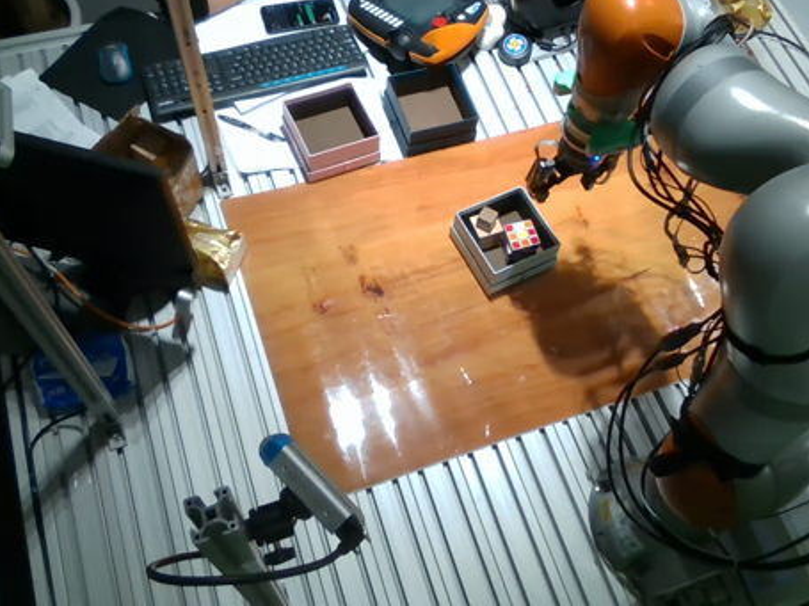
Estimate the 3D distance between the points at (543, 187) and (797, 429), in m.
0.563
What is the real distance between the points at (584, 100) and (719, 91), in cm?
28.0
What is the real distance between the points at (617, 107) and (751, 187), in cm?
27.5
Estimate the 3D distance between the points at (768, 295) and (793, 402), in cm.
17.5
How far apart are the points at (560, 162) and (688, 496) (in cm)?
53.3
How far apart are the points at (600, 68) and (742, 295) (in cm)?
39.1
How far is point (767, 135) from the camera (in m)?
0.806
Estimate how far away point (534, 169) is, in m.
1.253
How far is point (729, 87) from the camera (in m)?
0.826
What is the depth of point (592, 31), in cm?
98.4
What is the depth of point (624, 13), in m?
0.943
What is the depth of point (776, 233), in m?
0.703
